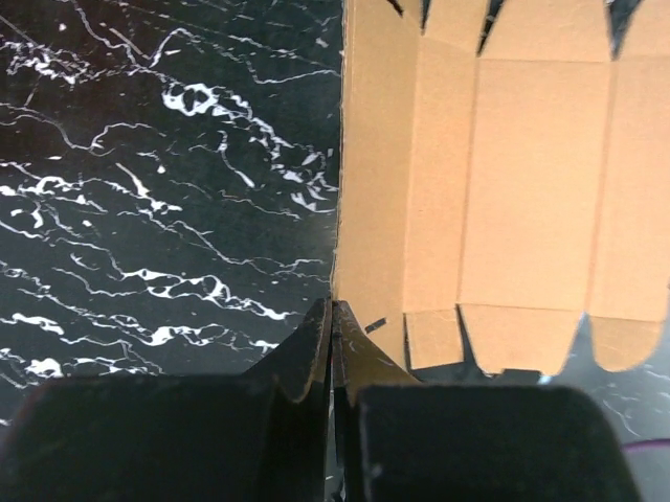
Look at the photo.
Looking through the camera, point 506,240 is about 260 millimetres away.
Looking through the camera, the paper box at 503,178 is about 254 millimetres away.
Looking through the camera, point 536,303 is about 268 millimetres away.
